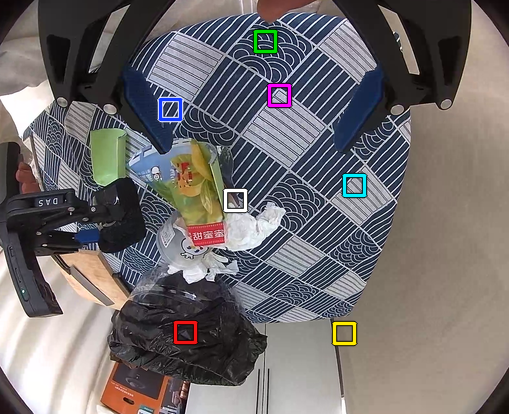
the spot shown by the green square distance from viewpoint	172 mm
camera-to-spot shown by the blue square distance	219 mm
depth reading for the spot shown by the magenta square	206 mm
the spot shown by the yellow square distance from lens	962 mm
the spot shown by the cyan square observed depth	255 mm
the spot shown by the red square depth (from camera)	209 mm
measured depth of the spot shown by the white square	252 mm
